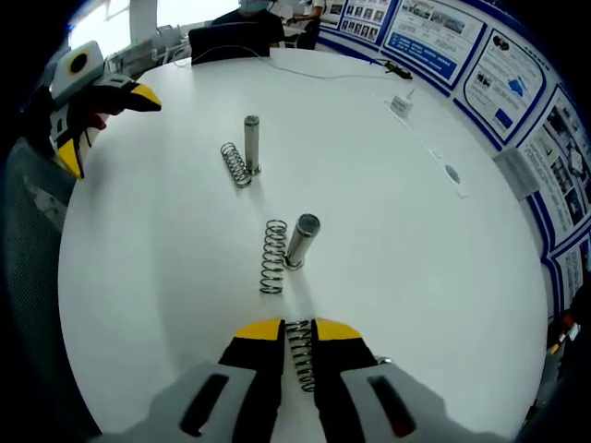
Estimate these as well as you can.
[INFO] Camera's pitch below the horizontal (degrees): 60 degrees
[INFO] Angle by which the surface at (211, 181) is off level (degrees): 0 degrees
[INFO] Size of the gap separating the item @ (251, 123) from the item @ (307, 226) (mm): 82 mm
